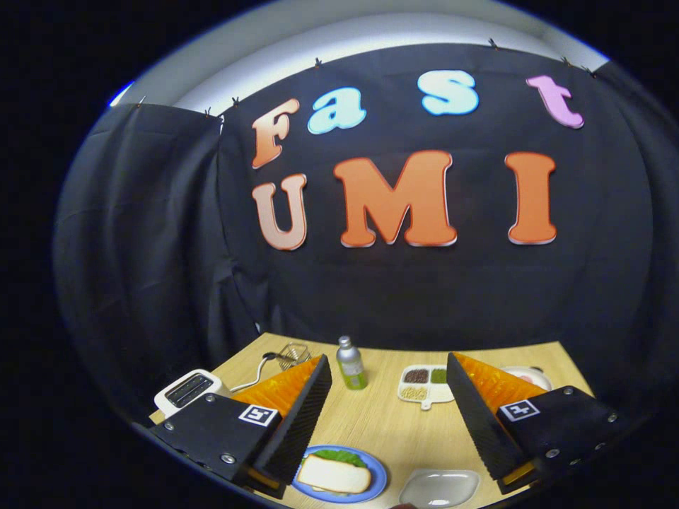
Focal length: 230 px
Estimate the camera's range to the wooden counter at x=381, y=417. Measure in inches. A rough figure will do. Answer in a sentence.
From the viewpoint of this photo, the wooden counter at x=381, y=417 is 16 inches away.
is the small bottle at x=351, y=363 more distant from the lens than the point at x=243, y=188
no
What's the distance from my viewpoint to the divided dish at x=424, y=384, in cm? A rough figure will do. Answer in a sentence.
The divided dish at x=424, y=384 is at a depth of 47 centimetres.
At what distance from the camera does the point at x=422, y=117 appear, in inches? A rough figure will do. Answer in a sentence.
The depth of the point at x=422, y=117 is 20 inches.
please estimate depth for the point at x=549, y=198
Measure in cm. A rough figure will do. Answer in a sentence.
The point at x=549, y=198 sits 40 centimetres from the camera.
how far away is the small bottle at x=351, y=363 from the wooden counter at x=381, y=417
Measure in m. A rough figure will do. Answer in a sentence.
Going straight from the wooden counter at x=381, y=417 to the small bottle at x=351, y=363 covers 0.17 metres.
